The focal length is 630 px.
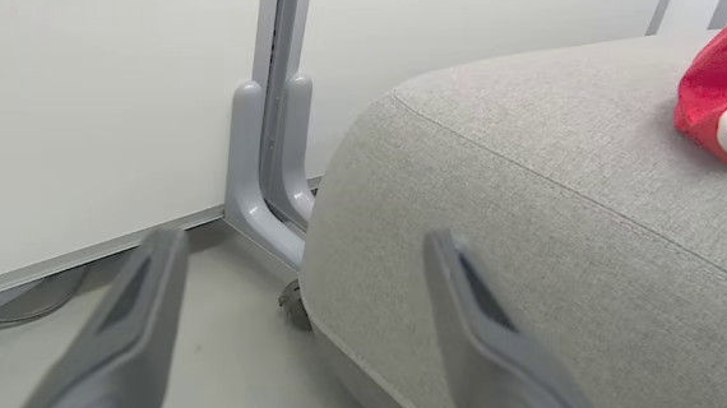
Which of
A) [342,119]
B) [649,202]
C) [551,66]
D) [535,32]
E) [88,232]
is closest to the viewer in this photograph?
[649,202]

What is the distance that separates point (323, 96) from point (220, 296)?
0.959 ft

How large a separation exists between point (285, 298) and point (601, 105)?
0.417 meters

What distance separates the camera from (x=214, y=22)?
64.4 centimetres

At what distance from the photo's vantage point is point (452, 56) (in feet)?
3.245

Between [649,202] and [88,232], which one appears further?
[88,232]

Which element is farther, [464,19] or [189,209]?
[464,19]

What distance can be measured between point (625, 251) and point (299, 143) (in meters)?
0.522

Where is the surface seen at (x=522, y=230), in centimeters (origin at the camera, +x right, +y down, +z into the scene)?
(9.9, 1.6, 39.8)

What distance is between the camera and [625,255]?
0.362 m

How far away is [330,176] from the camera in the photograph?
0.529 meters

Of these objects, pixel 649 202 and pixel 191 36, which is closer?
pixel 649 202

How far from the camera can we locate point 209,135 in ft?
2.337

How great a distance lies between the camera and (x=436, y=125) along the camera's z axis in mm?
462

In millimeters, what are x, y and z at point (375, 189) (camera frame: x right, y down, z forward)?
(9, -11, 482)

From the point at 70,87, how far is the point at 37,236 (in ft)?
0.525

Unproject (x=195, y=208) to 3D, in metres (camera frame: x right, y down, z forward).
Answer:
(-0.205, 0.005, 0.751)

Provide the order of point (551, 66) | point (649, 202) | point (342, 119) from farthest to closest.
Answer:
point (342, 119), point (551, 66), point (649, 202)

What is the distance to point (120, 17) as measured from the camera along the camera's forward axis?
564 mm

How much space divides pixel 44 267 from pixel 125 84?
21.0 centimetres

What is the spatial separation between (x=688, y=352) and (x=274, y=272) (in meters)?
0.548

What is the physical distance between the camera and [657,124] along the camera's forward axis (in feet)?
1.442

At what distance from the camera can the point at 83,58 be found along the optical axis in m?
0.556
